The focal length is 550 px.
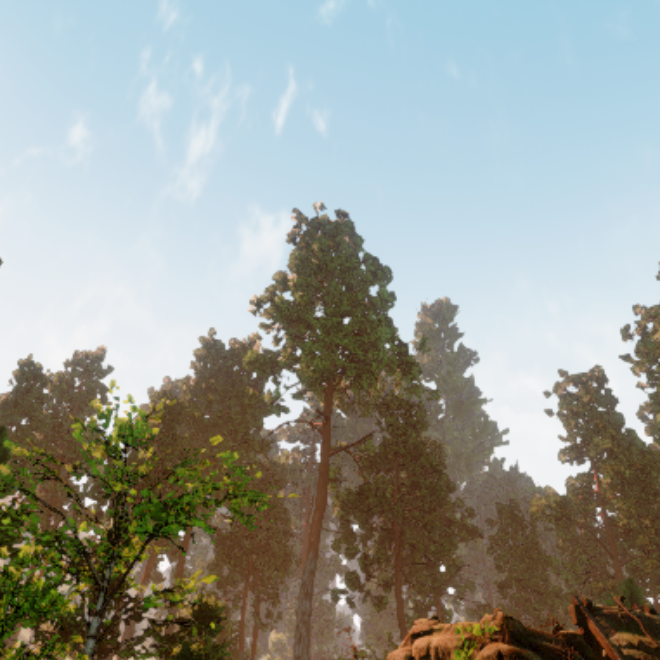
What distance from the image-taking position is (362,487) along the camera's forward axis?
172 ft

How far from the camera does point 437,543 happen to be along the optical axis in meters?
53.3

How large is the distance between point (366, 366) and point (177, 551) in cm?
2853

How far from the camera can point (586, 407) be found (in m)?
64.9

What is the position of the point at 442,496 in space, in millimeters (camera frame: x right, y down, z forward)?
(9254, 14127, 52459)

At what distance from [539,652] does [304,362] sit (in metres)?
42.8

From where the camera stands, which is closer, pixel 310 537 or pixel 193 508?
pixel 193 508

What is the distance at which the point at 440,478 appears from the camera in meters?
54.7

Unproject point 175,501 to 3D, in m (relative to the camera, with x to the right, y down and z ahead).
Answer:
(-5.06, 5.39, 17.96)

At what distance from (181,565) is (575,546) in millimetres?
40292

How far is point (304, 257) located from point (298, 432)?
26.0 metres

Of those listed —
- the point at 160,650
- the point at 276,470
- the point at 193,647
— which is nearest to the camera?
the point at 193,647

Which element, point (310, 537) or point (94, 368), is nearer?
point (310, 537)

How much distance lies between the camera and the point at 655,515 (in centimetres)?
5646

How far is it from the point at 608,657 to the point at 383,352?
33.4 m

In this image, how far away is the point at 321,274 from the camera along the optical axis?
216ft

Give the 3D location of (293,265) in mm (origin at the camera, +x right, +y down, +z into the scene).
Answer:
(-4575, -7575, 63152)

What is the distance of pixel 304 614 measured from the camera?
4927 cm

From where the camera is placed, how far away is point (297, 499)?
7625 centimetres

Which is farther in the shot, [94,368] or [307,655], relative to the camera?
[94,368]

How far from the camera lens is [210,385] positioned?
205 ft

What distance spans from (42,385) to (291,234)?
33972 millimetres

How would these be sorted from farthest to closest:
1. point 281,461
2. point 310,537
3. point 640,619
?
point 281,461 → point 310,537 → point 640,619
